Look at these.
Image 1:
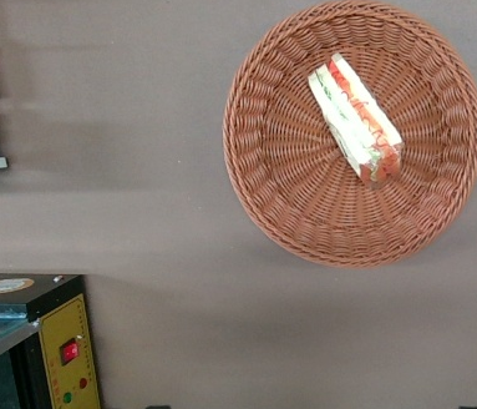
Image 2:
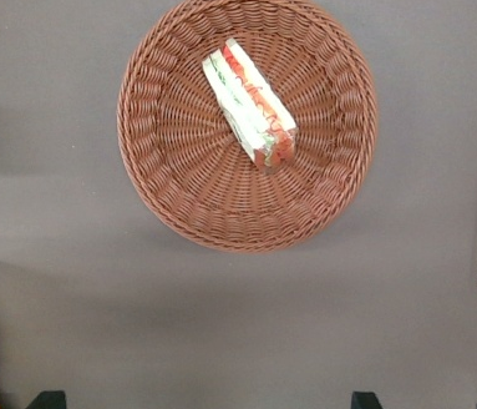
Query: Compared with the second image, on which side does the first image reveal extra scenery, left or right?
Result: Left.
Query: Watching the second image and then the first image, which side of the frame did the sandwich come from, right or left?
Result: Left.
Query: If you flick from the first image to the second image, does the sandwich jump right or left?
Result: Left.
